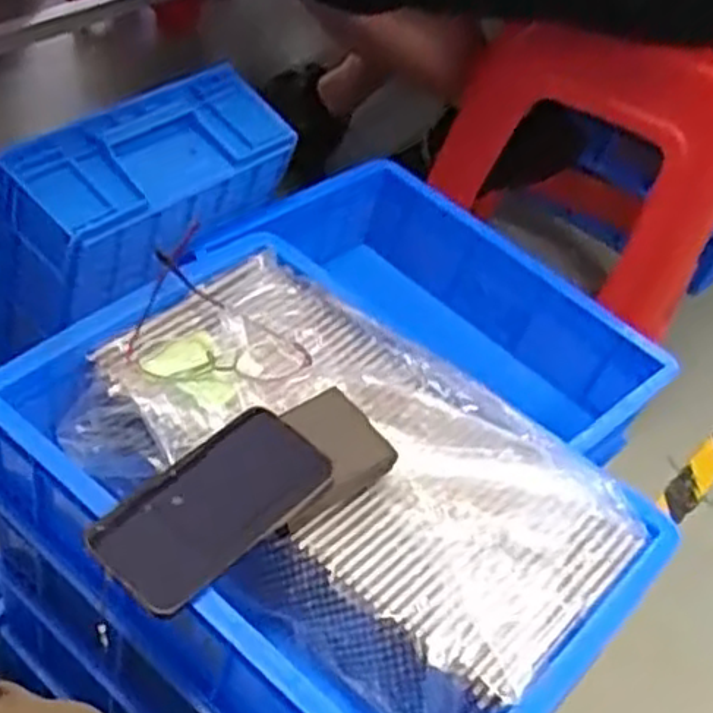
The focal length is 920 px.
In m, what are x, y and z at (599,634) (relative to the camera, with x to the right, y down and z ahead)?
(0.154, 0.179, 0.596)

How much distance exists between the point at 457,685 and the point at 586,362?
1.791ft

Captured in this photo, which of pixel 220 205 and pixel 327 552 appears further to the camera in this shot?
pixel 220 205

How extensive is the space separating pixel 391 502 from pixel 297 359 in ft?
0.448

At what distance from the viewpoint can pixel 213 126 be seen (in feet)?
3.061

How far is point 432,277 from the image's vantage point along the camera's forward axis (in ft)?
3.606

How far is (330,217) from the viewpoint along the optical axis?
108.3 cm

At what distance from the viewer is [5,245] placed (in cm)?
83.7

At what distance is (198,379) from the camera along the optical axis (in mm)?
668

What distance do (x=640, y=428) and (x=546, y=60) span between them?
0.498 m

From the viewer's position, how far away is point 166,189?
0.876 m

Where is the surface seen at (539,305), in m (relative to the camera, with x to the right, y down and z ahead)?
(0.190, -0.048, 1.051)

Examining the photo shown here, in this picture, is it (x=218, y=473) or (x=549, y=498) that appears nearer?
(x=218, y=473)

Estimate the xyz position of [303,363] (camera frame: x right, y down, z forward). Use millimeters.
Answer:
(-41, 8, 703)

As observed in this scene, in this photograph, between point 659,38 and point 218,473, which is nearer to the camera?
point 218,473

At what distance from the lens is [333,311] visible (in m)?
0.746

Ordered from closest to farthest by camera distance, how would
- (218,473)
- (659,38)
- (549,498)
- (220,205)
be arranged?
(218,473), (549,498), (220,205), (659,38)

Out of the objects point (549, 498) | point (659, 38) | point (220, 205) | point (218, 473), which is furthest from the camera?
point (659, 38)

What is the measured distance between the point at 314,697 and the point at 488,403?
0.258 metres

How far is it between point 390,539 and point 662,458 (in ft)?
2.605

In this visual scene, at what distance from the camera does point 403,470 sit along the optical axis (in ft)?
2.162

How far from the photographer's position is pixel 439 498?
2.138ft

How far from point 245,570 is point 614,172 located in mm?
1108
